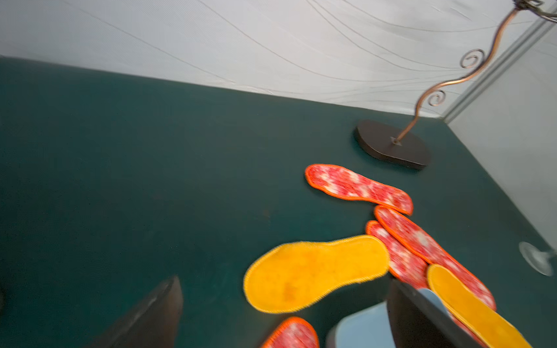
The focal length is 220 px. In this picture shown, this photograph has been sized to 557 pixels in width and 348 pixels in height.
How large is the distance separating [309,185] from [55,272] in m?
0.351

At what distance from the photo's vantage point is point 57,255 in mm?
253

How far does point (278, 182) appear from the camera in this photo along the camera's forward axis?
1.302 ft

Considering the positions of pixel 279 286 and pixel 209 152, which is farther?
pixel 209 152

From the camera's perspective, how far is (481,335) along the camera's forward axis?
12.95 inches

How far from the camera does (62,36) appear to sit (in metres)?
0.370

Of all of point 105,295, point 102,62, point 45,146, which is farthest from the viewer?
point 102,62

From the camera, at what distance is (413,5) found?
46.4cm

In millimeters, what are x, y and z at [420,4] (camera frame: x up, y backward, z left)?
(350, -467, -315)

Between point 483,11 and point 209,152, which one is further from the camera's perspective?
point 483,11

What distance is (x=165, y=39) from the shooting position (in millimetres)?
402

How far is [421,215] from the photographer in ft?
1.496

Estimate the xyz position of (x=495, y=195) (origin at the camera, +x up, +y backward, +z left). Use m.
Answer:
(-0.055, -0.583, -0.595)

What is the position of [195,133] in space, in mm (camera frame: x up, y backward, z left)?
(69, -405, 150)

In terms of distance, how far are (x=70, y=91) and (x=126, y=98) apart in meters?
0.080

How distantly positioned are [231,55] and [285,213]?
327mm

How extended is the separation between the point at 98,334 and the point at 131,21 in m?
0.419

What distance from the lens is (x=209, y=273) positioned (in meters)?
0.284

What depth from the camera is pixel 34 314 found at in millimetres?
223

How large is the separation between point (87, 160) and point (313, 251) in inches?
13.77

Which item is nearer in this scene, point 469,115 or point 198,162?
point 198,162

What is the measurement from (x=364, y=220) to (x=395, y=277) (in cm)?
9.8

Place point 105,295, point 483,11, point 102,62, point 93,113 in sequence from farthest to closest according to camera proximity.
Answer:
point 483,11 → point 102,62 → point 93,113 → point 105,295
